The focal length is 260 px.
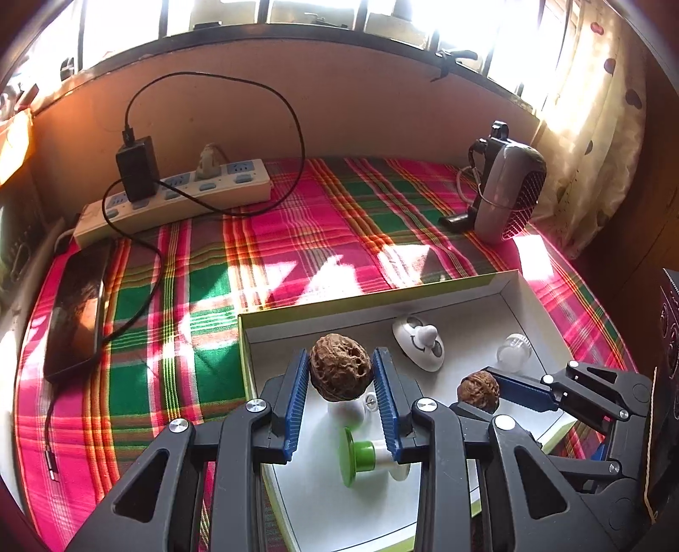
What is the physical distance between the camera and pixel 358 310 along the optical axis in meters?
0.170

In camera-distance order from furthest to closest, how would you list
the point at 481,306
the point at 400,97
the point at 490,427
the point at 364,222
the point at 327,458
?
the point at 400,97
the point at 364,222
the point at 481,306
the point at 327,458
the point at 490,427

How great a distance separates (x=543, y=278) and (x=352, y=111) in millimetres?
369

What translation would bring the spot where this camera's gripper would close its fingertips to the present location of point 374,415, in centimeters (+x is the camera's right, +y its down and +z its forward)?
(2.2, 4.2, 1.6)

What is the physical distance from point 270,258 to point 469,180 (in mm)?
415

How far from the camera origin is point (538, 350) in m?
0.187

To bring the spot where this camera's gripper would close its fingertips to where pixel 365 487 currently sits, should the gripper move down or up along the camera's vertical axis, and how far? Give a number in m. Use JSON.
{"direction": "down", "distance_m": 0.077}

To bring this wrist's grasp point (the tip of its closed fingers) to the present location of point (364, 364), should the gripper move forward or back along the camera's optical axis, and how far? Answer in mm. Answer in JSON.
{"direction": "back", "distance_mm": 22}

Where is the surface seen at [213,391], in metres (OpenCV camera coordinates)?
(-0.078, 0.064, 0.141)

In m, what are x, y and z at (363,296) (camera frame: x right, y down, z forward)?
(0.015, 0.005, 0.160)

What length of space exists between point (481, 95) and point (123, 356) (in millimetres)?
652

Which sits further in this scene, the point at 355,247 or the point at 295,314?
the point at 355,247

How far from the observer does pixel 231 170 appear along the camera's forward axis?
272mm

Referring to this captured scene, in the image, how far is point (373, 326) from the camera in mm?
187

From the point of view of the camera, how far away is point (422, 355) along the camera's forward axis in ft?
0.510

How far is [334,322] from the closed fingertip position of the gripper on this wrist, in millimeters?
44

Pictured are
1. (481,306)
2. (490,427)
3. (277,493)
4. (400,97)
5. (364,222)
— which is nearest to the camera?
(490,427)

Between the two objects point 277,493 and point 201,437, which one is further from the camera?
point 277,493

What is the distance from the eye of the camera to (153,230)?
228mm

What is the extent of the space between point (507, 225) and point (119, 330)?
0.400 metres

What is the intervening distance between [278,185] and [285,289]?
174mm

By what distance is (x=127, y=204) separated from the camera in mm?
216

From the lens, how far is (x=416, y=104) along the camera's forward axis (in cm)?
35.1

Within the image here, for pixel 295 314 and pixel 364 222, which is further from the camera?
pixel 364 222

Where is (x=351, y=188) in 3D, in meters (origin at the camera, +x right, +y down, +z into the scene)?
(0.016, -0.131, 0.324)

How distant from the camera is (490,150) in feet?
0.767

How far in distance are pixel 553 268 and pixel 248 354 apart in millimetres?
409
